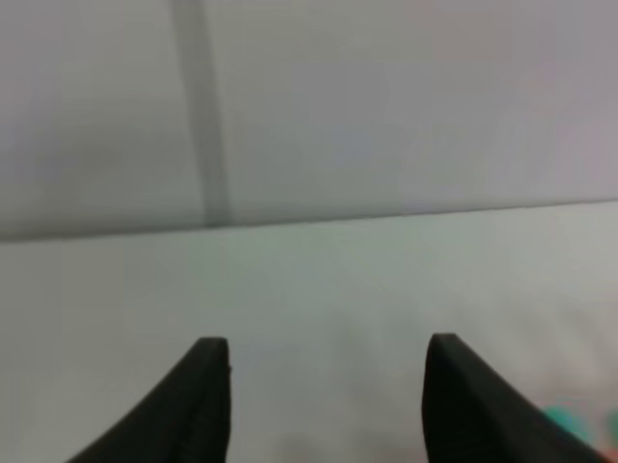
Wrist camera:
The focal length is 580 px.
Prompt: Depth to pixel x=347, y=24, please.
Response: 35.9 cm

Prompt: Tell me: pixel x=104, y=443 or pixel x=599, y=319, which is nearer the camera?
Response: pixel x=104, y=443

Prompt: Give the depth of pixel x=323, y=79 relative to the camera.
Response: 38.8 cm

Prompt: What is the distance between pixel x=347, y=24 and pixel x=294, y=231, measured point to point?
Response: 13.5 cm

